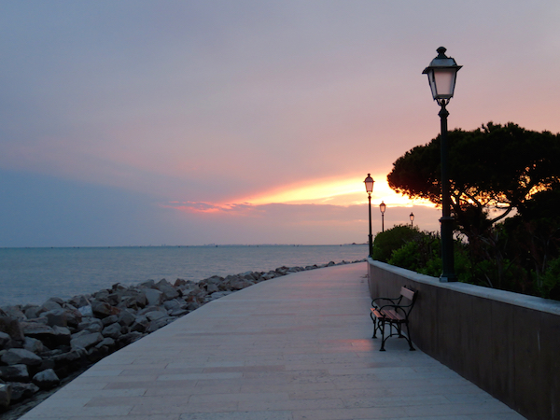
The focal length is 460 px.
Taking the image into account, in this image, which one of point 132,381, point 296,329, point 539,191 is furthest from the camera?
point 539,191

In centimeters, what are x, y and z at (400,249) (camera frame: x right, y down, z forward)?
(294, 97, 1122)

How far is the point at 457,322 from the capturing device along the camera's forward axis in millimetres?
5488

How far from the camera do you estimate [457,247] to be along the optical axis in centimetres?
873

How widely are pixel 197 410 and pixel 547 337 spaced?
3175mm

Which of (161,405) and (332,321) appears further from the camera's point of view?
(332,321)

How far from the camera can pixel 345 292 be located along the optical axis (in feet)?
49.0

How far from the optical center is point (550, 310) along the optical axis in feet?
11.9

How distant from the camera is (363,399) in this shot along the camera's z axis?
473 cm

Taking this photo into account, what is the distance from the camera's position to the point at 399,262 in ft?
36.3

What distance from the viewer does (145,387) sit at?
5.21 metres

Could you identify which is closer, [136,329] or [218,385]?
[218,385]

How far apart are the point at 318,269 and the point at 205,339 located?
75.0 feet

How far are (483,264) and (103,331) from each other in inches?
344

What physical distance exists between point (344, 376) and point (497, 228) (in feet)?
13.0

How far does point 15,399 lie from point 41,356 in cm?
323

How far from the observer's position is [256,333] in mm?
8359

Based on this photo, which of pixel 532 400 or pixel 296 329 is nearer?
pixel 532 400

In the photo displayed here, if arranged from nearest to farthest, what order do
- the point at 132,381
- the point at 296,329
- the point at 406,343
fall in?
the point at 132,381 < the point at 406,343 < the point at 296,329

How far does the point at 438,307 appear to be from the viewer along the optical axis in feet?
20.3

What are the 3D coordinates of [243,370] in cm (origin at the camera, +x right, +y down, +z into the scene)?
(-47, 205, 591)

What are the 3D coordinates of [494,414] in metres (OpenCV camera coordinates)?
(1.96, 1.87, 4.21)

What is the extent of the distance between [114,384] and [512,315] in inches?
172
